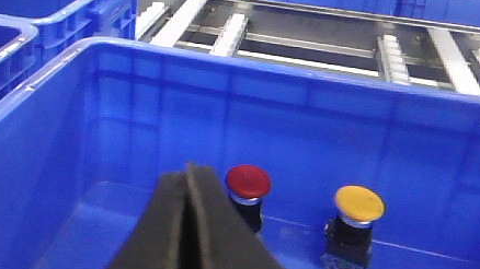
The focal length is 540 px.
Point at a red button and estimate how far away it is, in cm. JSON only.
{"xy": [247, 179], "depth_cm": 43.7}
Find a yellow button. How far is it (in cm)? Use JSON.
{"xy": [356, 201], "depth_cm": 41.7}
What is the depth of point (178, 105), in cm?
48.0
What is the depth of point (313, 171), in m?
0.470
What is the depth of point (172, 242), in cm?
8.5
